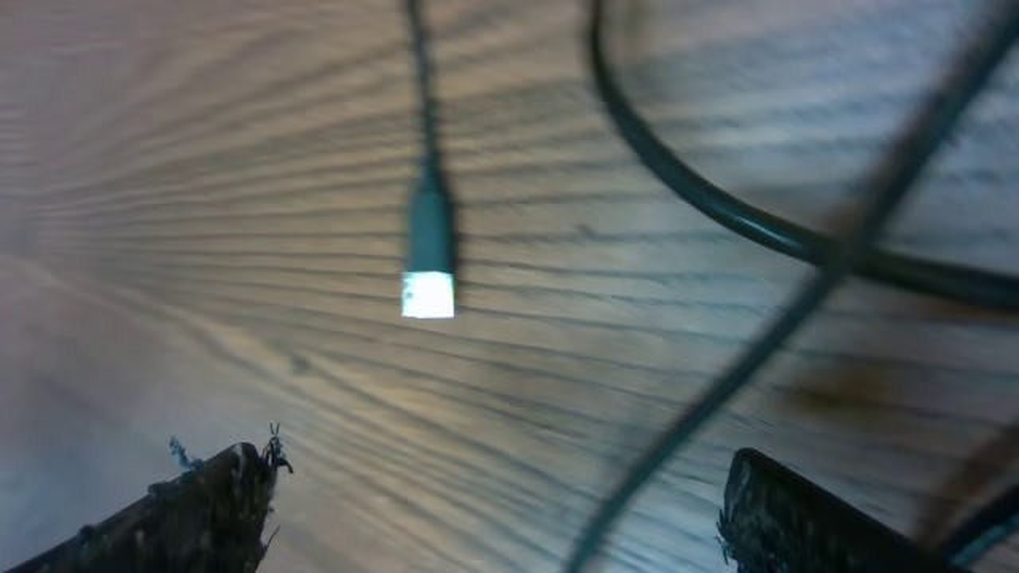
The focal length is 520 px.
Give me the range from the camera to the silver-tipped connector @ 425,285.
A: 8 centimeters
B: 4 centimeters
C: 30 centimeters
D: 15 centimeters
D
